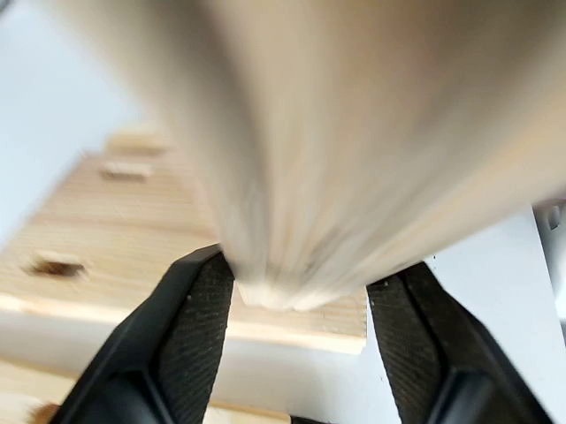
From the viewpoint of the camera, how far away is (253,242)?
73 mm

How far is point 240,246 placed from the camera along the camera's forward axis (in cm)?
7.5

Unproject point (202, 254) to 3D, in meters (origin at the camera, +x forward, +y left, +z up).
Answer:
(0.072, 0.024, -0.007)

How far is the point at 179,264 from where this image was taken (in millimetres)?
70

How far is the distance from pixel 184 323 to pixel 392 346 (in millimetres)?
52

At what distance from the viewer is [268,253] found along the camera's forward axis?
0.07 metres

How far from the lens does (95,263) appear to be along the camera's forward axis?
0.536 ft

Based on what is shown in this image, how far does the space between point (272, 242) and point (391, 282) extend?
32 mm

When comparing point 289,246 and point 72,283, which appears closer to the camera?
point 289,246

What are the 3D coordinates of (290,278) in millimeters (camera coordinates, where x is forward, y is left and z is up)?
(77, 0, -14)

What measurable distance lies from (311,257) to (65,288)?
0.16m

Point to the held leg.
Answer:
(336, 132)

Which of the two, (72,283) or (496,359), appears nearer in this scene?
(496,359)

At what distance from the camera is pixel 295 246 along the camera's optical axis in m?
0.07

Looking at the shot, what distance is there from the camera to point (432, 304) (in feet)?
0.20

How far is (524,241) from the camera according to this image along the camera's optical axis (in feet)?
0.67
